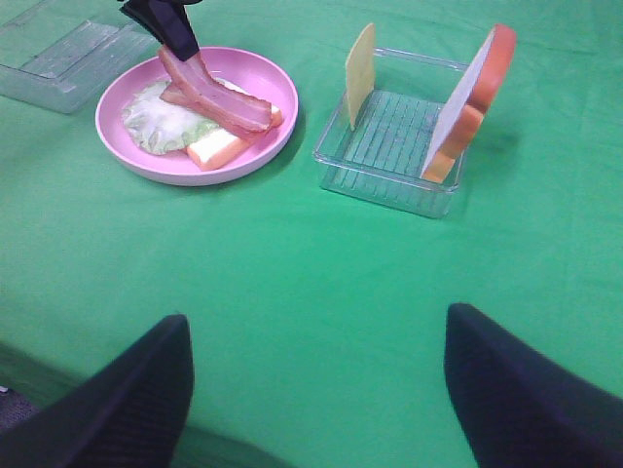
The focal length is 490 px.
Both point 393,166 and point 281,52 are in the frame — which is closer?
point 393,166

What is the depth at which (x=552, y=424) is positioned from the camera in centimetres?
7.3

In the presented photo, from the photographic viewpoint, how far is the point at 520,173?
1.608ft

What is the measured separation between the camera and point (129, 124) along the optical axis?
510 mm

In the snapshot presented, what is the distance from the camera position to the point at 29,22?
66.0 cm

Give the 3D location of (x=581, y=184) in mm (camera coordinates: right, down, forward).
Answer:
(264, -31, 480)

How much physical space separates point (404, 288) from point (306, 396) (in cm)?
12.0

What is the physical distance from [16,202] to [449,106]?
1.397ft

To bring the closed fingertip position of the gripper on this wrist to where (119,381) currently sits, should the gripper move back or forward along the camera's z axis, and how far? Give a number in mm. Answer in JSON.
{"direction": "back", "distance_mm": 35}

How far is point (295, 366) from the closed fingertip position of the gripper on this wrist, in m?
0.254

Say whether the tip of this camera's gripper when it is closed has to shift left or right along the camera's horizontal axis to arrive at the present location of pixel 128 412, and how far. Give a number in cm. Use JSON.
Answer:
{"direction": "left", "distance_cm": 3.1}

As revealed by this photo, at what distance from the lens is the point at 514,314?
1.278 ft

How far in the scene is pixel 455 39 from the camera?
64.5cm

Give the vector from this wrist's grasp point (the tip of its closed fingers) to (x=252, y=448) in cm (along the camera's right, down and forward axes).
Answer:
(-4.0, 12.4, 20.9)

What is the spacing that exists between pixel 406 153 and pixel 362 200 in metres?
0.082

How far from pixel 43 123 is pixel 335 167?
326 mm

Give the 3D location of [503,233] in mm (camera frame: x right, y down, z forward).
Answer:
(173, 15, 441)

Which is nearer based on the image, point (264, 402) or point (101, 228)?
point (264, 402)

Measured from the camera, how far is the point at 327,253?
425 mm

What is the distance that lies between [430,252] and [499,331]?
332 mm

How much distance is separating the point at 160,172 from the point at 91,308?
13.3 cm

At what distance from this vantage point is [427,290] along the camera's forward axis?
0.403 metres

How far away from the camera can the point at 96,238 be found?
43.5 cm

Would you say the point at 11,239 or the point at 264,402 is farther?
the point at 11,239

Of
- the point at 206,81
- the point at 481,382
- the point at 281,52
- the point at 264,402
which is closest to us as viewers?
the point at 481,382

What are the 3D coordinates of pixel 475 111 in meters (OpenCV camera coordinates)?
(0.133, -0.085, 0.397)

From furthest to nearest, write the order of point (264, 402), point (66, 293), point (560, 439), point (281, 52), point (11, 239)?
point (281, 52) → point (11, 239) → point (66, 293) → point (264, 402) → point (560, 439)
